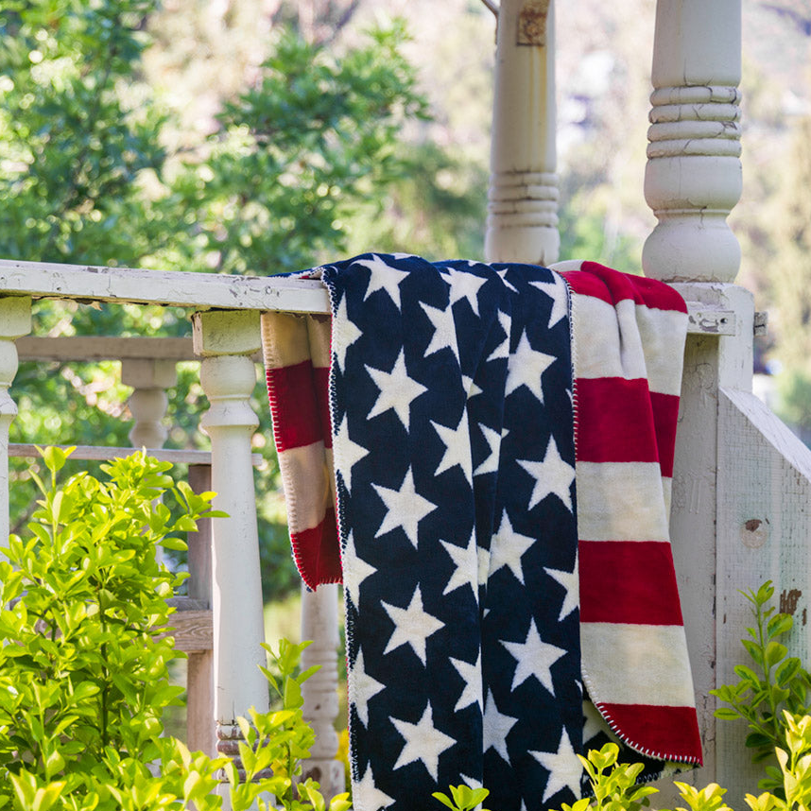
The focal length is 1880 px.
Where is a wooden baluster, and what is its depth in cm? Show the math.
Pixel: (235, 529)
Endpoints: (228, 314), (235, 756)
Apparent span = sqrt((235 - 228)**2 + (756 - 314)**2) = 442 px
Real span ~ 66.8 cm
Depth = focal length * real span / apparent span = 1880 * 66.8 / 442 = 284.1 cm
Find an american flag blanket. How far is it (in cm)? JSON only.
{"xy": [490, 527], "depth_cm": 290.8}
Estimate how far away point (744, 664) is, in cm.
324.4
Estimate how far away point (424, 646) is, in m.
2.796
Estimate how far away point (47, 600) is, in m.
2.511
